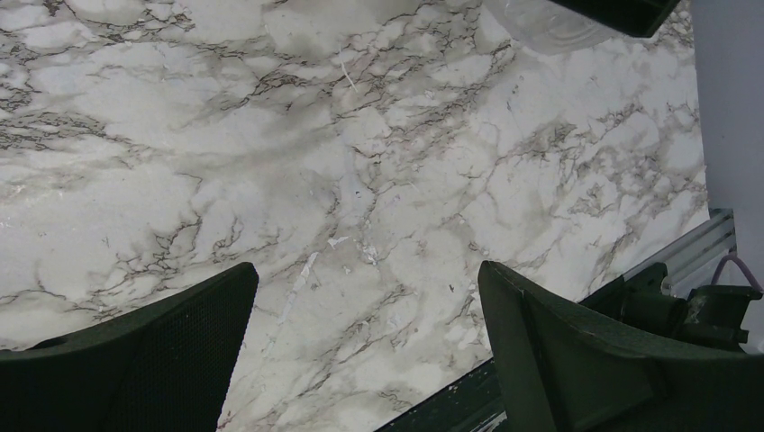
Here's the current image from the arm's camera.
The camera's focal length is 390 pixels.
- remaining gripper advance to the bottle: 35.3 cm
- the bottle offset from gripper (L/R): right: 19.5 cm
